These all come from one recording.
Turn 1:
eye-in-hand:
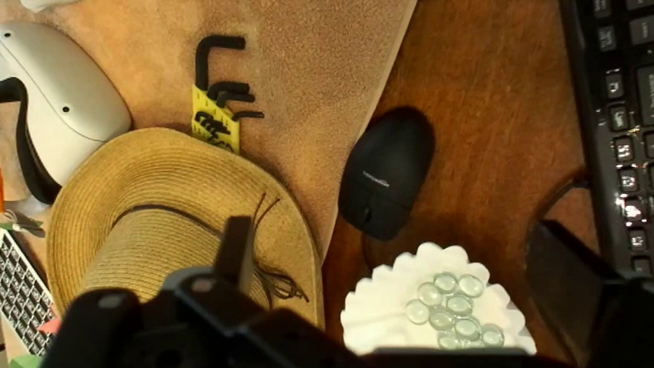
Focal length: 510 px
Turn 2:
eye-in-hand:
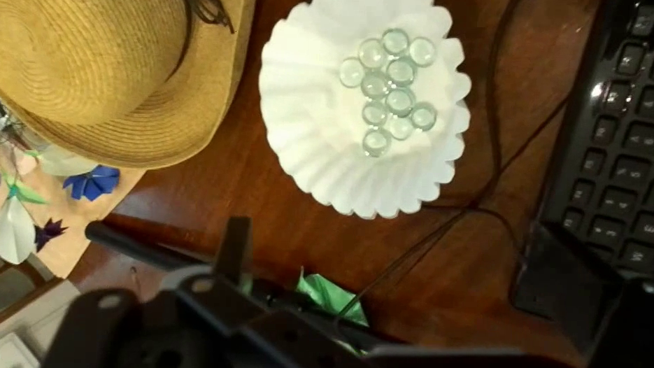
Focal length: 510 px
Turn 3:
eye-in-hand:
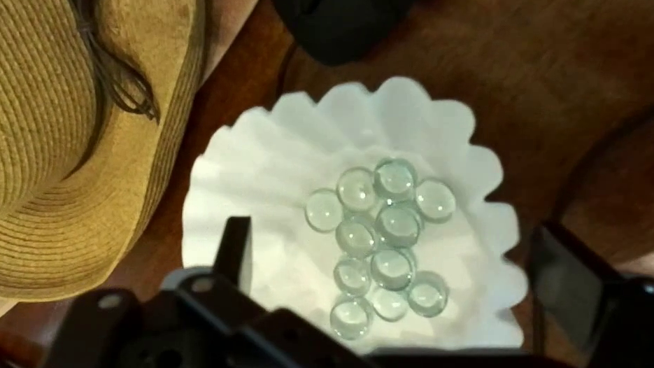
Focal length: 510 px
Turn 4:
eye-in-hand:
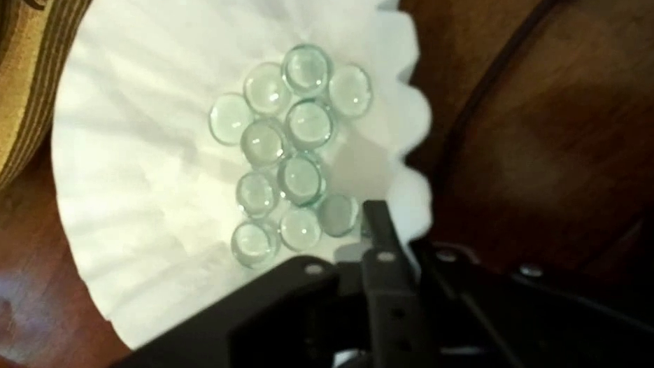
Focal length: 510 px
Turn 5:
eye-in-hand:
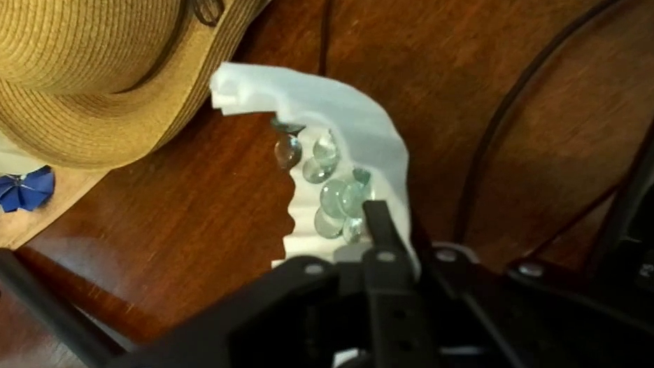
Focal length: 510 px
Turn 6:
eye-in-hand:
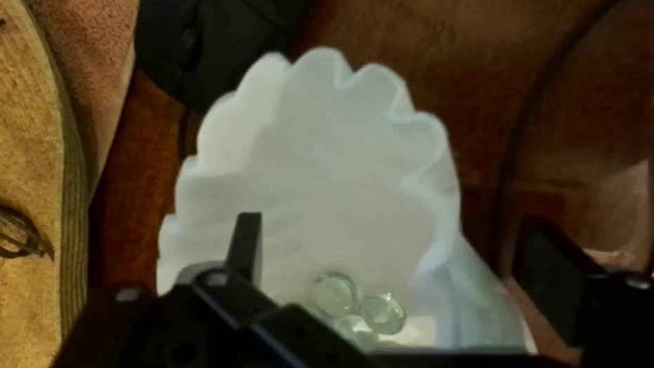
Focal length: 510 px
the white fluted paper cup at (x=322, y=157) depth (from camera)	16 cm
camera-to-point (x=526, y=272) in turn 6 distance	16 cm
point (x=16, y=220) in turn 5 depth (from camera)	51 cm
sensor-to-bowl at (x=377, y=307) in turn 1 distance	42 cm
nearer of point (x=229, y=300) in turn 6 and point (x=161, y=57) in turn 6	point (x=229, y=300) in turn 6
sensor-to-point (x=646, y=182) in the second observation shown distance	28 cm
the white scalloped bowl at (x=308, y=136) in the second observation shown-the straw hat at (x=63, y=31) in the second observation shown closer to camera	the straw hat
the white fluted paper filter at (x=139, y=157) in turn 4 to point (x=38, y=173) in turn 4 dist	12 cm
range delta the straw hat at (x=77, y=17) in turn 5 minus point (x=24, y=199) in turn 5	-18 cm
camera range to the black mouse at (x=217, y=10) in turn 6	17 cm
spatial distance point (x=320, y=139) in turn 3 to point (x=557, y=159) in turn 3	9 cm
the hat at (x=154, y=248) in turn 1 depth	41 cm
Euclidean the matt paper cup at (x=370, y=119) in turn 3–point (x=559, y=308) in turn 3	9 cm
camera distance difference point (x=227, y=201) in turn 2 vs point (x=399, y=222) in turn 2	10 cm
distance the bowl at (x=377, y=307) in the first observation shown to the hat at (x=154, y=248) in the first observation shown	19 cm
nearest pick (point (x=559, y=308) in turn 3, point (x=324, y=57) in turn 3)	point (x=559, y=308) in turn 3
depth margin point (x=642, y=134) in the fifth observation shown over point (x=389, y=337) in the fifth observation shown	12 cm
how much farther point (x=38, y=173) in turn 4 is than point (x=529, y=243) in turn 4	11 cm
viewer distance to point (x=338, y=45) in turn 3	21 cm
